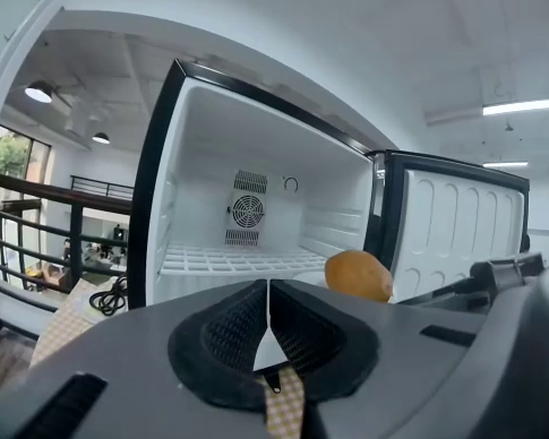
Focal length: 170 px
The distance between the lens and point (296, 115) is 21.7 centimetres.
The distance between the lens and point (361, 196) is 35.0 centimetres.
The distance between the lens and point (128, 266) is 14.5 centimetres.
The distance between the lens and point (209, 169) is 36.1 centimetres.
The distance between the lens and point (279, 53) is 94.0 centimetres.
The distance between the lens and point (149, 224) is 15.2 centimetres.
